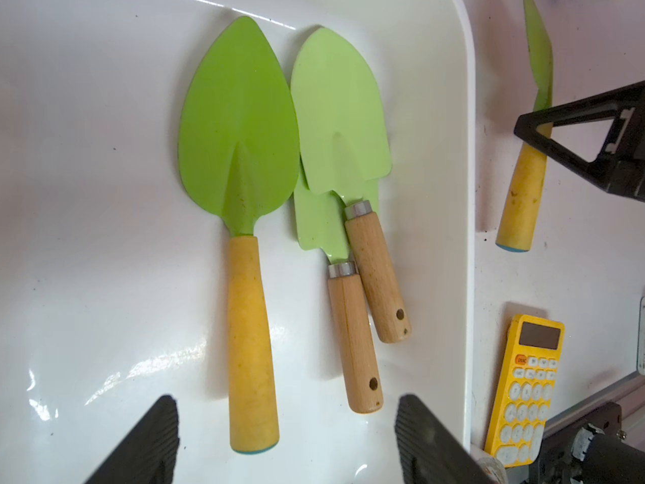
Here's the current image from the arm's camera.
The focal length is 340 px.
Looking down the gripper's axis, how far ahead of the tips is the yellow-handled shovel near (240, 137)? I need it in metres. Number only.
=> 0.131
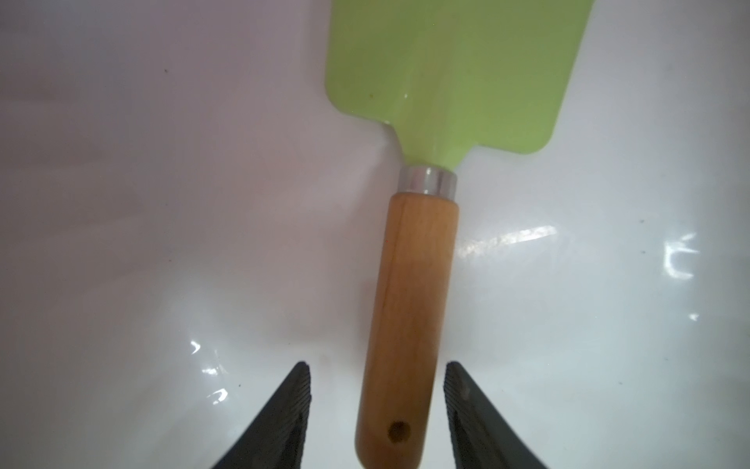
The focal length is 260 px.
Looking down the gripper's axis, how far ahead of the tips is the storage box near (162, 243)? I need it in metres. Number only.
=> 0.035
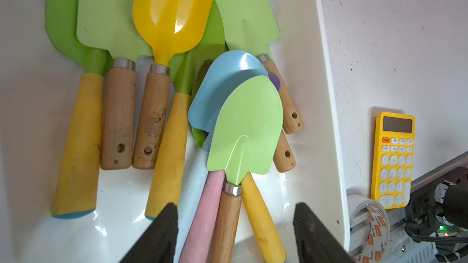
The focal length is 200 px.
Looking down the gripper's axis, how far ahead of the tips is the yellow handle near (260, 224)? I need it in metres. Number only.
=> 0.069
